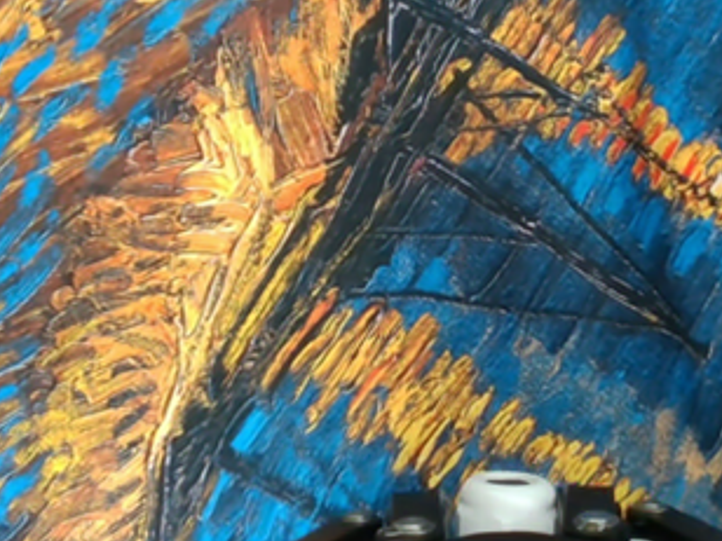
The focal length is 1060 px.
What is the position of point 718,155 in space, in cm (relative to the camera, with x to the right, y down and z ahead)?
(14.9, -4.8, 36.5)

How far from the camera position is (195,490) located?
0.426 metres

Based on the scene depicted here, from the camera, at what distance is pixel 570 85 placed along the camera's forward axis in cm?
37.6

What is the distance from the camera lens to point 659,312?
376 millimetres

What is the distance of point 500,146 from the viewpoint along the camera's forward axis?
38.7 cm

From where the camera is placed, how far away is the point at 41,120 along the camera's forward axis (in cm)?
43.0

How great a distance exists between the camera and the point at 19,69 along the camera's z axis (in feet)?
1.417

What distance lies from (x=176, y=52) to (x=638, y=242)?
21.6 cm

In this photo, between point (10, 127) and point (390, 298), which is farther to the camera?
point (10, 127)

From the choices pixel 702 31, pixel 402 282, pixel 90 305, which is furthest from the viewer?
pixel 90 305

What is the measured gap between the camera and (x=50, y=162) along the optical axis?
1.413 feet

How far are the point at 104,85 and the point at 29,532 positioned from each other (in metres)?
0.197

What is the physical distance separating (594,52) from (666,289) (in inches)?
4.14

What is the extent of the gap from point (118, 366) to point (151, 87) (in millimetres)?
122

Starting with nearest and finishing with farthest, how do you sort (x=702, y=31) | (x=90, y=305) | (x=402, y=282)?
(x=702, y=31), (x=402, y=282), (x=90, y=305)

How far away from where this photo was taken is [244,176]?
414mm

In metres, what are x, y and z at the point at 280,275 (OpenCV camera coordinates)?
(-0.034, 0.000, 0.413)

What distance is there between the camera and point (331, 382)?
1.343 ft

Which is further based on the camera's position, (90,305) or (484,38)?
(90,305)

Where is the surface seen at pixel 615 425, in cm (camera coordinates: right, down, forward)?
(10.8, 6.6, 38.6)

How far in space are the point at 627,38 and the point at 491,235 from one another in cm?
10.2

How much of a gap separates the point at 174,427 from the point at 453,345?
5.00 inches

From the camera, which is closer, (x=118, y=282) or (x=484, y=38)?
(x=484, y=38)
